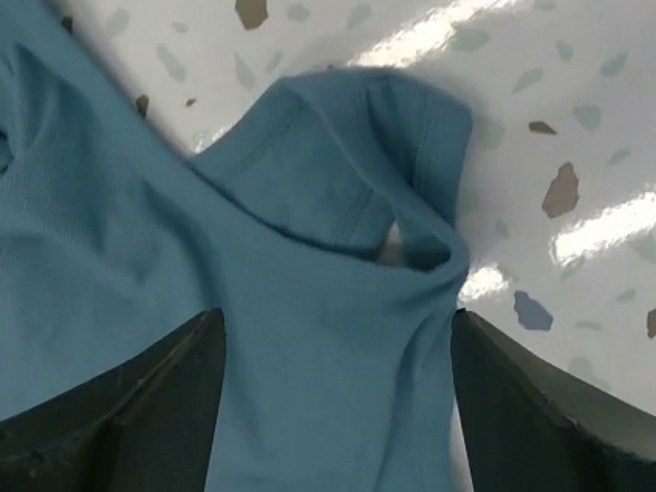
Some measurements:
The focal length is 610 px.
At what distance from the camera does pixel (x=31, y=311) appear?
30.5 cm
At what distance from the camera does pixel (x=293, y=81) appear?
22.2 cm
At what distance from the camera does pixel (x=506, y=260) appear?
25.4 cm
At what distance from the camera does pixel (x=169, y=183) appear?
27.9 cm
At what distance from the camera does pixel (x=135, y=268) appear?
29.5 cm
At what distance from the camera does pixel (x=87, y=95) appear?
26.7 cm
